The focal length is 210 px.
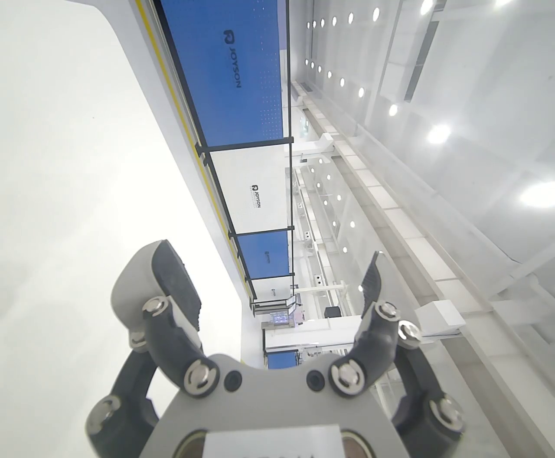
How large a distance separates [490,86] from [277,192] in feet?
11.196

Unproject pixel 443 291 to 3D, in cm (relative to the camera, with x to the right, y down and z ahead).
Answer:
(298.7, 87.1, 342.8)

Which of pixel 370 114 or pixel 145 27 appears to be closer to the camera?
pixel 145 27

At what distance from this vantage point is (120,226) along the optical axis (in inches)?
10.43

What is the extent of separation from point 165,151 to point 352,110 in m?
6.687

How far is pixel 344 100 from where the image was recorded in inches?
227.33

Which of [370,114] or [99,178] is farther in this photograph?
[370,114]

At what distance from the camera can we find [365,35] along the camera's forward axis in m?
4.590

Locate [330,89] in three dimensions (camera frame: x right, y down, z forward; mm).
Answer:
(1820, -4976, 6348)

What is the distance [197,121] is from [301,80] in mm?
7781

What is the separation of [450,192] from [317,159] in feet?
13.377

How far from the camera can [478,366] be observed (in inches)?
115.65

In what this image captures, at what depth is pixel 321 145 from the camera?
19.105 feet

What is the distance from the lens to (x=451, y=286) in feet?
11.338

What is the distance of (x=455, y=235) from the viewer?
3494 mm

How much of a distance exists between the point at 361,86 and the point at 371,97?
56.1 centimetres

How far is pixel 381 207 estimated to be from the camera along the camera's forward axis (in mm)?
4495

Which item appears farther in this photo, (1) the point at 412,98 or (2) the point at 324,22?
(2) the point at 324,22

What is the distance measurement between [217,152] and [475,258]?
171.30 inches

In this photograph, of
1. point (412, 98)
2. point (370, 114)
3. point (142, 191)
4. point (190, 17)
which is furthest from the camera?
point (370, 114)

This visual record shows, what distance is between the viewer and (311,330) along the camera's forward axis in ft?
13.858

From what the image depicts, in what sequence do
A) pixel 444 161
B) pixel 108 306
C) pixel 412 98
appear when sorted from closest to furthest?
pixel 108 306 < pixel 444 161 < pixel 412 98

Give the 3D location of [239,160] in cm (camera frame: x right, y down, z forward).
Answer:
(-39.3, -89.0, 214.2)
